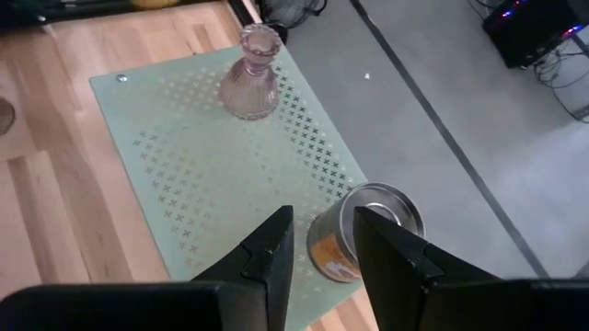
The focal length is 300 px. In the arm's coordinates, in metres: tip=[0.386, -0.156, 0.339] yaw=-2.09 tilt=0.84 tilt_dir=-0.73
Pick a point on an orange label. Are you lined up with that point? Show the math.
Orange label: at (332, 262)
Where the gripper would land if it went straight down: (251, 286)
Offset right in the picture: about 0.053 m
Offset up in the picture: about 0.006 m
Picture right, in the arm's axes = (cos(yaw), sin(yaw)) = (cos(-2.09), sin(-2.09)) = (-0.496, -0.868)
Picture up, in the arm's axes = (-sin(yaw), cos(yaw)) = (0.868, -0.496)
Move = offset right * picture right + offset up * picture up = 0.053 * (-0.496, -0.868) + 0.006 * (0.868, -0.496) = (-0.021, -0.049) m
Goal = tip + move = (0.386, -0.156) + (-0.021, -0.049) = (0.365, -0.205) m
Distance to move = sqrt((-0.021)^2 + (-0.049)^2) = 0.053 m
Lined up (within 0.02 m)? 0.053 >= 0.02, so no
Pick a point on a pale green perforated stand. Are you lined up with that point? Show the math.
Pale green perforated stand: at (219, 166)
Where the gripper would land if it went straight down: (251, 286)
Offset right in the picture: about -0.053 m
Offset up in the picture: about 0.103 m
Picture right, in the arm's axes = (cos(yaw), sin(yaw)) = (cos(-2.09), sin(-2.09)) = (-0.496, -0.868)
Picture up, in the arm's axes = (-sin(yaw), cos(yaw)) = (0.868, -0.496)
Move = offset right * picture right + offset up * picture up = -0.053 * (-0.496, -0.868) + 0.103 * (0.868, -0.496) = (0.116, -0.005) m
Goal = tip + move = (0.386, -0.156) + (0.116, -0.005) = (0.502, -0.161) m
Distance to move = sqrt(0.116^2 + (-0.005)^2) = 0.116 m
Lined up (within 0.02 m)? 0.116 >= 0.02, so no
